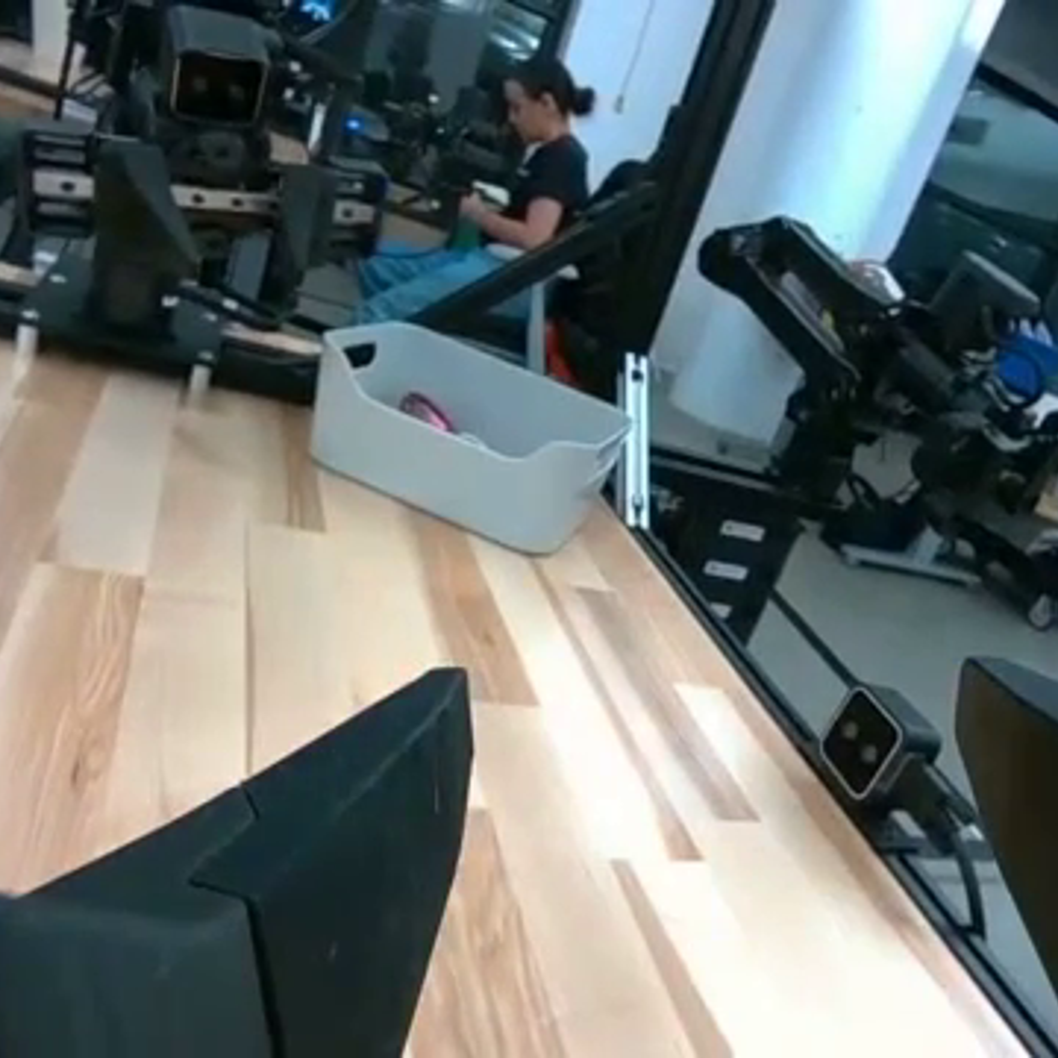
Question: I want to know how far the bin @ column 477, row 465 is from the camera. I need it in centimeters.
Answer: 57.2 cm

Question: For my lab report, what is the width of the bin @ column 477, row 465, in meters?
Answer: 0.187 m

